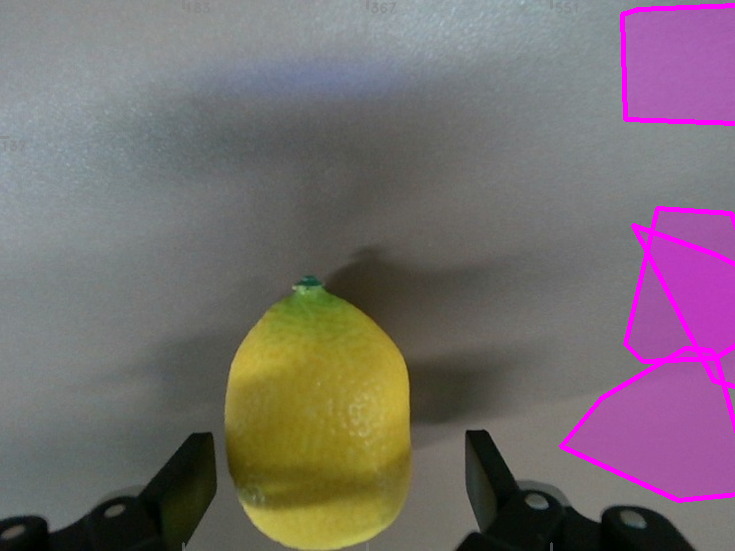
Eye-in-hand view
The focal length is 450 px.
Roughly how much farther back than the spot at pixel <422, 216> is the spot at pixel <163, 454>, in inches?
2.4 inches.
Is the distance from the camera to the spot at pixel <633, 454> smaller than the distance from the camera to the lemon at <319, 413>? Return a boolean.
false
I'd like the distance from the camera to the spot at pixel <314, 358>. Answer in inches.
Its depth is about 5.2 inches.
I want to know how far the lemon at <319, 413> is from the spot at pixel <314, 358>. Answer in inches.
0.6 inches or so.
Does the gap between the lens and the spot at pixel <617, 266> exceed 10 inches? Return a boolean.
false
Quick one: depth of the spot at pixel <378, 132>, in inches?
5.7 inches.
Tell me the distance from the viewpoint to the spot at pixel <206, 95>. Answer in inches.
Approximately 5.7 inches.
